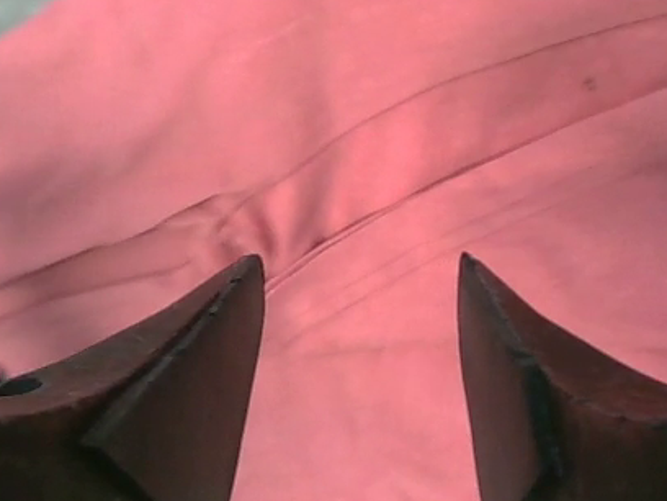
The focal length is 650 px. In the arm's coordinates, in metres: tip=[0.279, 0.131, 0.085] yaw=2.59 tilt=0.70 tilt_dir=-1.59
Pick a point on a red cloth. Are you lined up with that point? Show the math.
Red cloth: pixel (569, 43)
Spot straight below the gripper: (455, 192)
Error right in the picture ≈ 0.034 m
Error up in the picture ≈ 0.050 m
Picture right, in the arm's axes = (cos(yaw), sin(yaw)) = (cos(2.59), sin(2.59)) = (-0.852, 0.524)
Picture up, in the arm's axes = (-sin(yaw), cos(yaw)) = (-0.524, -0.852)
Move = error right × picture right + error up × picture up = 0.034 × (-0.852, 0.524) + 0.050 × (-0.524, -0.852) = (-0.055, -0.025) m
New position = tip + move = (0.279, 0.131) + (-0.055, -0.025) = (0.224, 0.106) m
Length of the move = √((-0.055)² + (-0.025)²) = 0.060 m
Lined up (within 0.02 m)? 0.060 ≥ 0.02, so no
